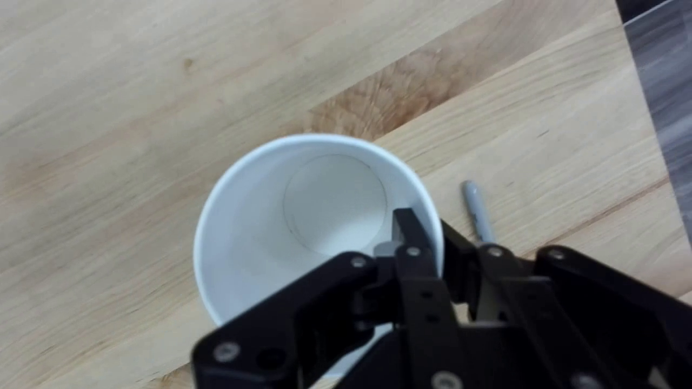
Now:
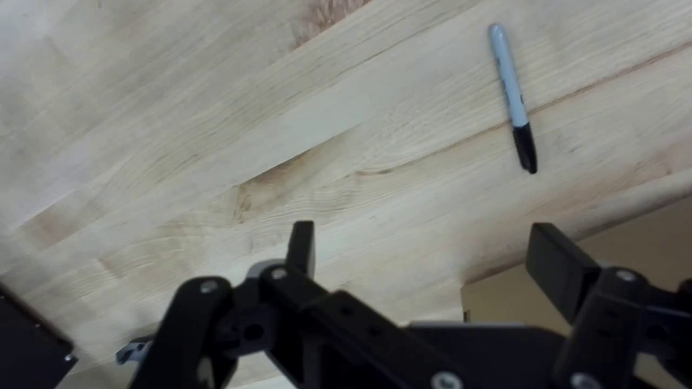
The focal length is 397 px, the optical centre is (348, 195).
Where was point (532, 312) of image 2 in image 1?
out of view
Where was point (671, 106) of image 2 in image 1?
[627, 253]
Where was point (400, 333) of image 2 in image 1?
on the gripper
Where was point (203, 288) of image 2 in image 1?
on the gripper
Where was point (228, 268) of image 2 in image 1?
out of view
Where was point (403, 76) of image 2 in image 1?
hidden
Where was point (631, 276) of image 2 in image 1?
on the gripper
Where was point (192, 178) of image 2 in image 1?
[94, 370]
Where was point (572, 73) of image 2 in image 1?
[541, 225]
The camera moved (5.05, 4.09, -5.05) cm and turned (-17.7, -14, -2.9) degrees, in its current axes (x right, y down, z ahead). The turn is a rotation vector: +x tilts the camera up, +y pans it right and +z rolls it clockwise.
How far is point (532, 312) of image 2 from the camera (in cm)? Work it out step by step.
In image 1: out of view, so can't triangulate
Depth by eye ≈ 35.5 cm
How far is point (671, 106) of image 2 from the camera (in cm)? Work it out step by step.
In image 1: (627, 253)
Lens distortion: small
Without the rotation = (627, 253) rotated by (17.7, 14, 2.9) degrees = (803, 148)
Disparity in x = 803 - 671 = 132 px
Pixels from centre = 803 - 348 = 455 px
Depth = (focal length × move right - pixels from centre × move ahead) / disparity = (397 × 5.05 - 455 × (-5.05)) / 132 = (2004.85 - (-2297.75)) / 132 = 4302.6 / 132 = 32.6 cm
